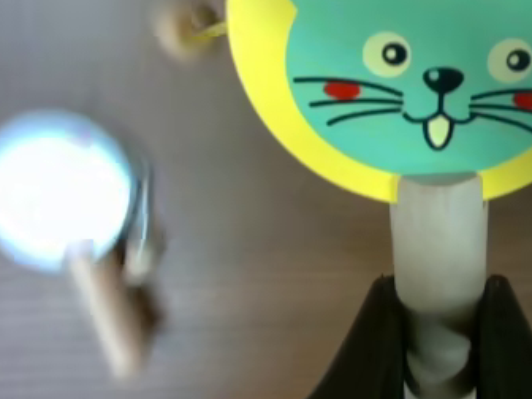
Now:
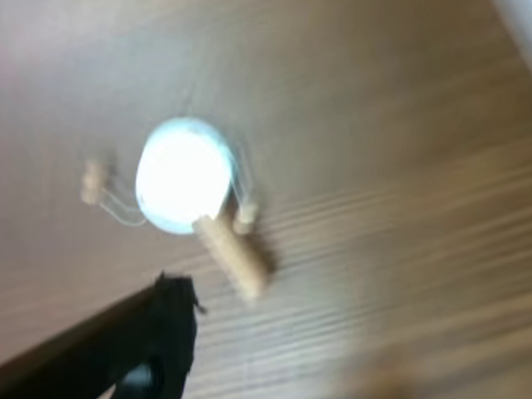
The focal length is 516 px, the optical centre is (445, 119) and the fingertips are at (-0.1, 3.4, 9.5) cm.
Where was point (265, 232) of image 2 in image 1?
[156, 286]
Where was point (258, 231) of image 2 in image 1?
[149, 284]
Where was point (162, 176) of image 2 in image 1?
[21, 188]
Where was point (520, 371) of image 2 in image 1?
out of view
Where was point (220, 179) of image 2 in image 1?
[115, 212]
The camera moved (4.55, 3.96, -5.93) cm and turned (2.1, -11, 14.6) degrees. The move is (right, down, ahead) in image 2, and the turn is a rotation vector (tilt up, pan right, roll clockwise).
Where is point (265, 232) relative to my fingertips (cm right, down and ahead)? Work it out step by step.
Match in image 1: (156, 286)
Lens distortion: small
Corrected for the turn = (156, 286) rotated by (-2.1, 11, -14.6) degrees = (320, 345)
Disparity in y = 345 - 232 = 113 px
Pixels from centre = 345 - 119 = 226 px
Depth = (focal length * move down - pixels from centre * move ahead) / disparity = (516 * 3.96 - 226 * (-5.93)) / 113 = (2043.36 - (-1340.18)) / 113 = 3383.54 / 113 = 29.9 cm
Right of the camera = (x - centre x) * depth / focal length = (265 - 445) * 29.9 / 516 = -10.4 cm
Down from the camera = (y - centre y) * depth / focal length = (232 - 119) * 29.9 / 516 = 6.5 cm
Offset = (right, down, depth) - fingertips = (-10.4, 6.5, 29.9) - (-0.1, 3.4, 9.5) = (-10.3, 3.1, 20.4) cm
Would closing now pinch that exact spot? no
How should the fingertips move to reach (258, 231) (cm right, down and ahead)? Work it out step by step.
Match in image 1: (149, 284)
Lens distortion: small
Corrected for the turn = (149, 284) rotated by (-2.1, 11, -14.6) degrees = (313, 345)
Disparity in y = 345 - 231 = 114 px
Pixels from centre = 345 - 119 = 226 px
Depth = (focal length * move down - pixels from centre * move ahead) / disparity = (516 * 3.96 - 226 * (-5.93)) / 114 = (2043.36 - (-1340.18)) / 114 = 3383.54 / 114 = 29.7 cm
Right of the camera = (x - centre x) * depth / focal length = (258 - 445) * 29.7 / 516 = -10.8 cm
Down from the camera = (y - centre y) * depth / focal length = (231 - 119) * 29.7 / 516 = 6.4 cm
Offset = (right, down, depth) - fingertips = (-10.8, 6.4, 29.7) - (-0.1, 3.4, 9.5) = (-10.7, 3.0, 20.2) cm
Would closing now pinch that exact spot? no
